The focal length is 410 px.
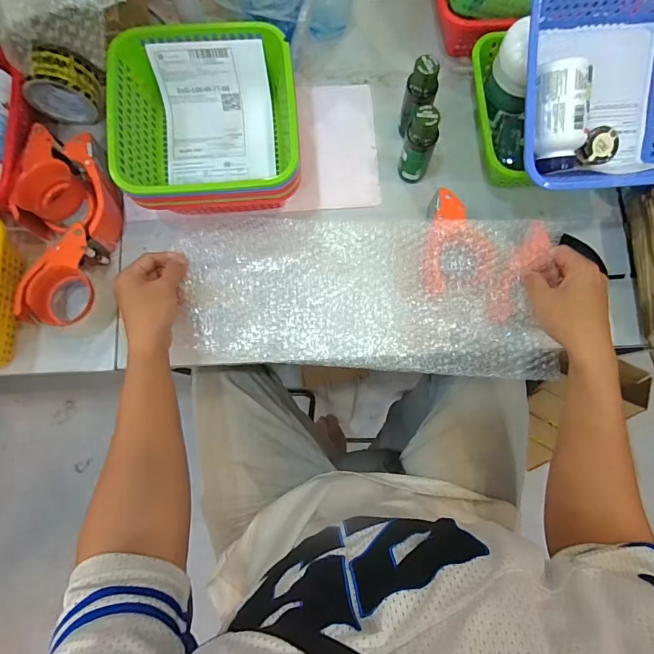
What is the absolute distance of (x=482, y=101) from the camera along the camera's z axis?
567mm

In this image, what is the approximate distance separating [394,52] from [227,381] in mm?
586

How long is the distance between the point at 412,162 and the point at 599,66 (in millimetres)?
258

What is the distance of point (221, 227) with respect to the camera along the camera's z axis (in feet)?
1.911

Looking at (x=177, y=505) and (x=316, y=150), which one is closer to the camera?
(x=177, y=505)

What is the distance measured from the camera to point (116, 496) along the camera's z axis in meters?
0.397

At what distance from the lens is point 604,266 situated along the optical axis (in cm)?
57.7

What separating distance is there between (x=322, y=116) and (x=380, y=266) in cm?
27.4

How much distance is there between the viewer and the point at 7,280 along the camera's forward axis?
1.968 ft

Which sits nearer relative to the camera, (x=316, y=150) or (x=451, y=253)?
(x=451, y=253)

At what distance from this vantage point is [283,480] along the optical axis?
0.577m

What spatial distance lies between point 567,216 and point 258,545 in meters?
0.631

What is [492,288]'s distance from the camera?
513 millimetres

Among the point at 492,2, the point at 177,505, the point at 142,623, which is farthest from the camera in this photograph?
the point at 492,2

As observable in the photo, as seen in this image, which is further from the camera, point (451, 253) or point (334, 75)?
point (334, 75)

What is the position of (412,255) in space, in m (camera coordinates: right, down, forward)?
(0.117, -0.095, 0.546)

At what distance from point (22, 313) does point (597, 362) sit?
2.236ft

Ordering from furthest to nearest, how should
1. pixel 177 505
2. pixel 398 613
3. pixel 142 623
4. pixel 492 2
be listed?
pixel 492 2, pixel 177 505, pixel 142 623, pixel 398 613

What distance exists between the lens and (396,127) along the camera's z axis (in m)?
0.644

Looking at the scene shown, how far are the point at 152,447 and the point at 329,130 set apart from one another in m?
0.516

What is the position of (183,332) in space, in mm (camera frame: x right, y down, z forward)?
(-191, 9, 575)

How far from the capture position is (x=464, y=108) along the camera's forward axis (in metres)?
0.647

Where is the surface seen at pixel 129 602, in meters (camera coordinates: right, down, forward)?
(-0.146, 0.206, 0.310)
